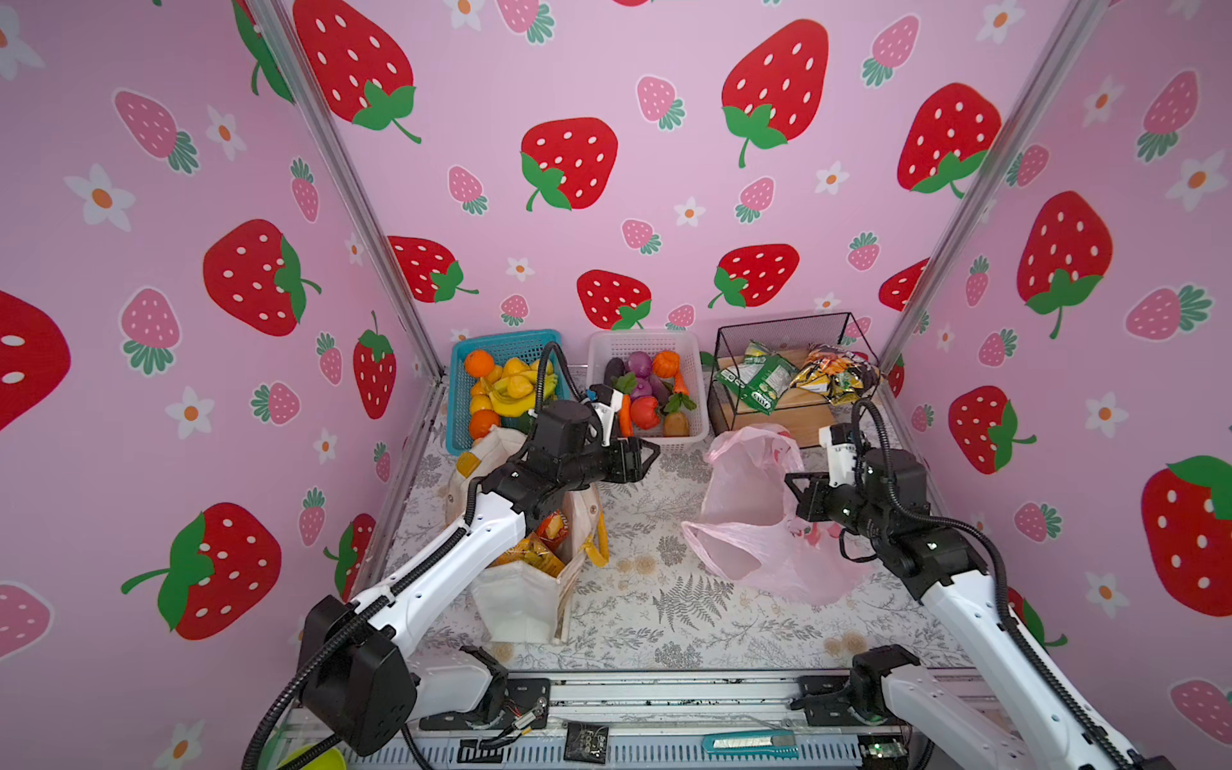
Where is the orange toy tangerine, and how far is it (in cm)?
(480, 364), 114.8 cm
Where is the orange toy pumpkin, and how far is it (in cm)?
(667, 364), 116.7 cm
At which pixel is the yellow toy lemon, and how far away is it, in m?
(519, 387), 1.095 m
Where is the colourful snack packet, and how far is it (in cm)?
(841, 375), 92.4 cm
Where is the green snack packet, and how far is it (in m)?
(761, 380), 0.936 m
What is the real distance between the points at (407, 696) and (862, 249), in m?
1.119
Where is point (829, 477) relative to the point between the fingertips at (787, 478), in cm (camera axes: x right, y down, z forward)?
2.9, -1.5, -9.9
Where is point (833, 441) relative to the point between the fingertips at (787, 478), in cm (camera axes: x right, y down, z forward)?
4.0, -6.6, -8.7
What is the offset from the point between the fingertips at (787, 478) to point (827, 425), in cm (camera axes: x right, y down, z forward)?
3.6, -8.9, -7.5
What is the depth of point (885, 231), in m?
0.998
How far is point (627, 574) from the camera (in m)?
0.895
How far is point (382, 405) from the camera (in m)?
1.032
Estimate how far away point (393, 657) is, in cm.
40.0
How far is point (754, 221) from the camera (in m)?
0.973
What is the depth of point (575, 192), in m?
0.937
